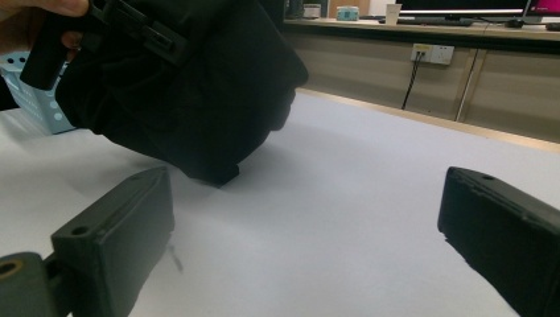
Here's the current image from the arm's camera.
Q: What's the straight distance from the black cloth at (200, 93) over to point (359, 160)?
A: 18.7 centimeters.
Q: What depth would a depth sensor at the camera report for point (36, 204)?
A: 24.9 centimeters.
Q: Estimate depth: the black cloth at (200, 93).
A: 23.1 centimeters.
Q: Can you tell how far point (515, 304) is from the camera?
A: 6.6 centimeters.
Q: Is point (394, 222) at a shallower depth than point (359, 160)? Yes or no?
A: Yes.
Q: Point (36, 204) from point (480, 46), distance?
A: 149.8 centimeters.
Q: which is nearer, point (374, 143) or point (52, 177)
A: Point (52, 177).
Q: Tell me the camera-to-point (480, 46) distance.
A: 119.0 centimeters.
